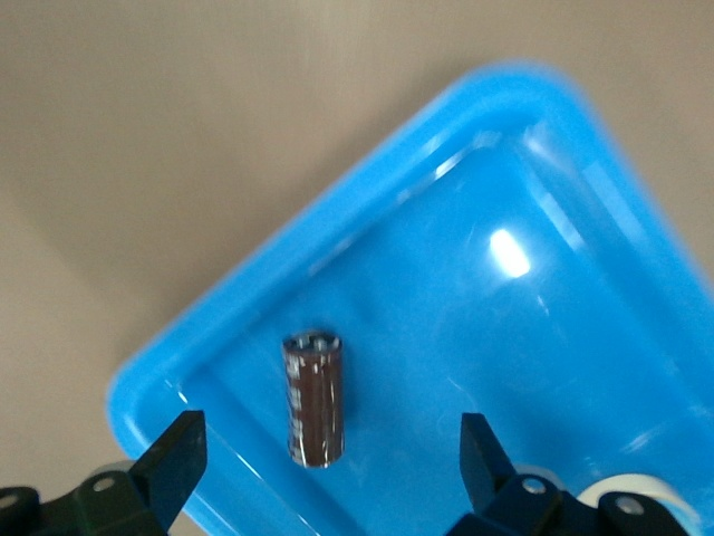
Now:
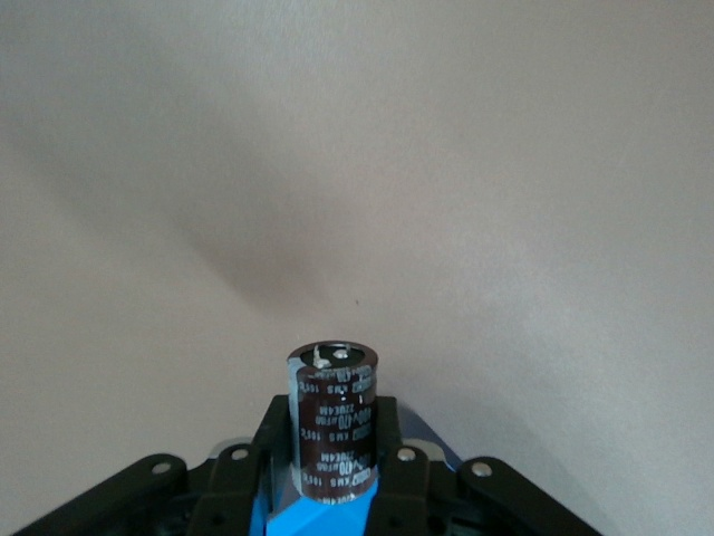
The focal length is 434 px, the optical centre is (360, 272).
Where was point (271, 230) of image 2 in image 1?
out of view
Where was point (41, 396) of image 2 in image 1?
[35, 50]
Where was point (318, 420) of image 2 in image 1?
moved
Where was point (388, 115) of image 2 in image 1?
out of view
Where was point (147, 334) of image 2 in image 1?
out of view
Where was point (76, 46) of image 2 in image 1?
out of view
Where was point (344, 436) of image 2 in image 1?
moved
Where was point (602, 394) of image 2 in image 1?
out of view
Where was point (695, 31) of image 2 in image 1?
out of view
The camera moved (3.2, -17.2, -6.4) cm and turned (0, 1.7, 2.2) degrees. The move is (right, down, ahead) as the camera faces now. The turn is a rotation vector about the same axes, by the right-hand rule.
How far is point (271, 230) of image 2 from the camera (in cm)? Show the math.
Same point in image 1: out of view, so can't triangulate
Depth ≈ 23.3 cm
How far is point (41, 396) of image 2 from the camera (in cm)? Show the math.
Same point in image 1: (35, 50)
Lens distortion: small
With the camera's turn undone = (35, 50) rotated by (0, -1.7, -2.2) degrees = (6, 58)
Shift in y = 58 − 396 = -338 px
Pixels from centre = 58 − 272 = -214 px
Depth = (focal length × move down − pixels from centre × move ahead) / shift = (434 × (-17.2) − (-214) × (-6.4)) / (-338) = (-7464.8 − 1369.6) / (-338) = -8834.4 / (-338) = 26.1 cm
